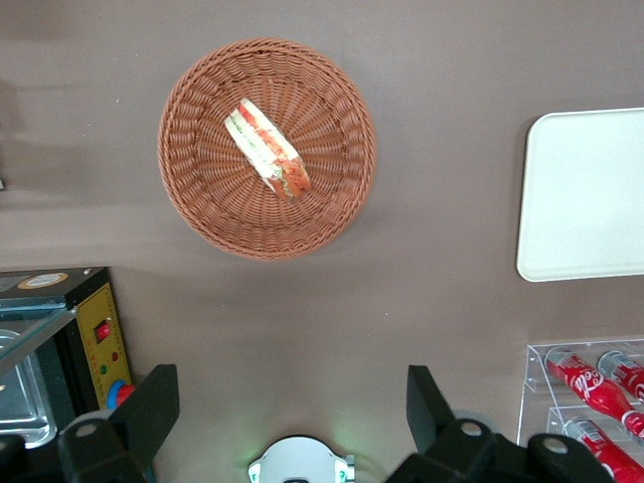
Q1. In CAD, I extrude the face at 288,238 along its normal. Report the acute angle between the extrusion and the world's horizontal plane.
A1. 30 degrees.

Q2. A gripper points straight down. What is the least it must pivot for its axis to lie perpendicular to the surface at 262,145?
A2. 50 degrees.

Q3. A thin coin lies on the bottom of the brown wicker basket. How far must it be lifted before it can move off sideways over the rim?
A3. 4.8 cm.

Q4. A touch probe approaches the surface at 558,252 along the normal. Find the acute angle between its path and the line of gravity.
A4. 0 degrees.

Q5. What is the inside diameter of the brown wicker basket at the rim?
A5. 27.3 cm.

